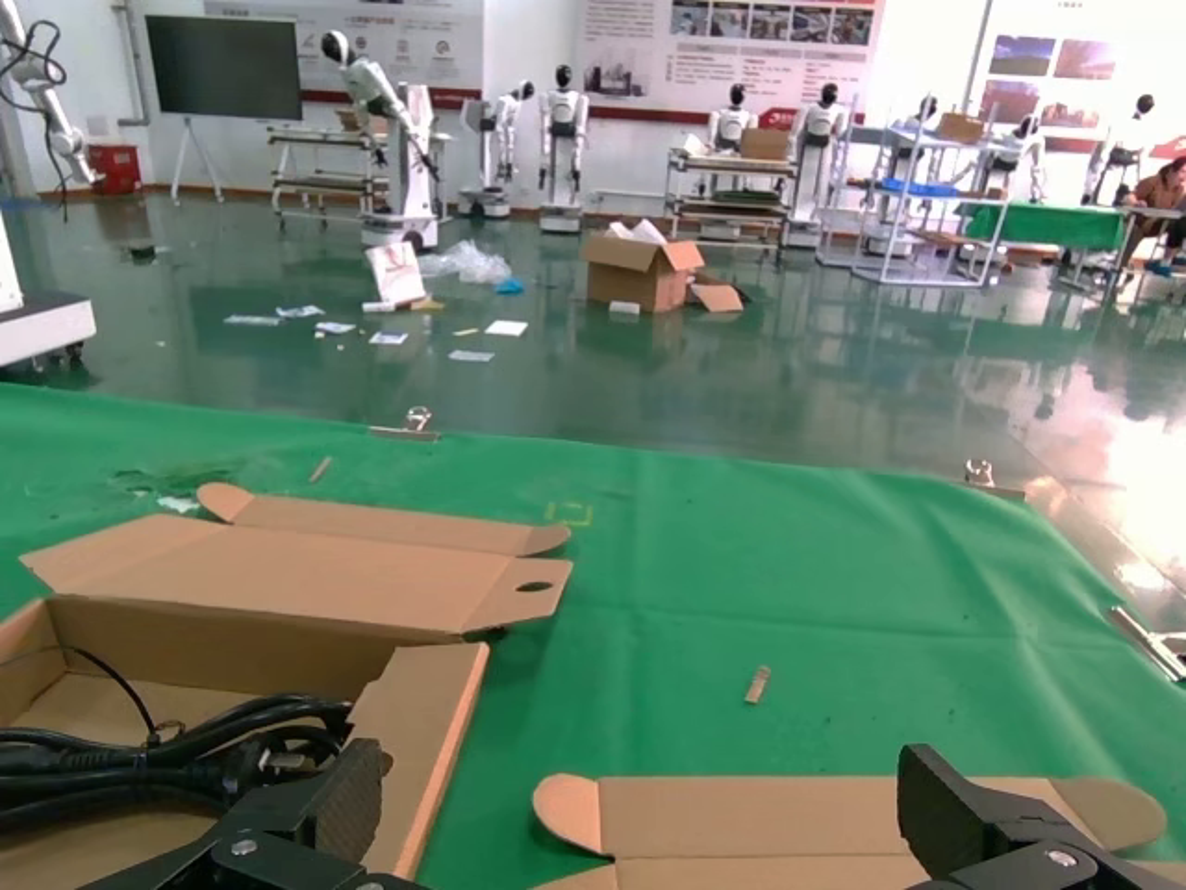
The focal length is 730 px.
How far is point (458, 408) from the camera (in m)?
2.81
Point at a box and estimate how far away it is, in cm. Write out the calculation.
Location: (643, 273)
Edge pixels: (590, 271), (686, 278)
Span in the image = sqrt((686 - 590)^2 + (278 - 271)^2) = 96 px
Physical span ≈ 55.7 cm
Distance from the camera = focal length * physical span / span in the image = 730 * 55.7 / 96 = 423.6 cm
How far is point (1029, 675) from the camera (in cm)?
46.8
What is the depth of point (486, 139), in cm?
558.3
